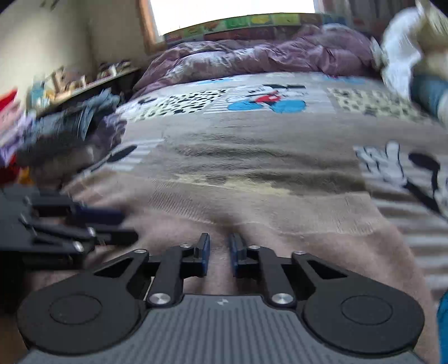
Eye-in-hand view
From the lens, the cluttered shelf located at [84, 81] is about 1.424 m away.
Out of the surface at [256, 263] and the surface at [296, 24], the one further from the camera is the surface at [296, 24].
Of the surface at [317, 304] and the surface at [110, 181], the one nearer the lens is the surface at [317, 304].
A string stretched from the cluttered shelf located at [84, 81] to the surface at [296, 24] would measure 1.826 m.
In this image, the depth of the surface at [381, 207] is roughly 0.157 m.
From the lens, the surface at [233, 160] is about 0.268 m away.
